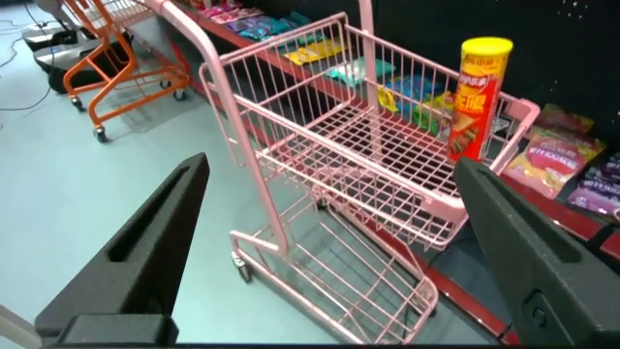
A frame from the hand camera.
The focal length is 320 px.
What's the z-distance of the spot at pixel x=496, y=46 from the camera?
1.5 feet
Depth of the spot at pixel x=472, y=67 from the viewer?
1.6 feet
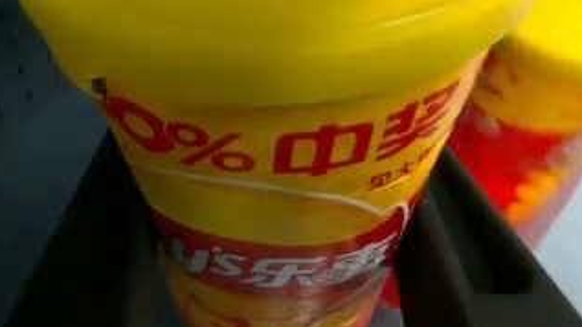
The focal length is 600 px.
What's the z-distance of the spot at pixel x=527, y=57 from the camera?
0.7 feet
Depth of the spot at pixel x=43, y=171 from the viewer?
1.2 feet
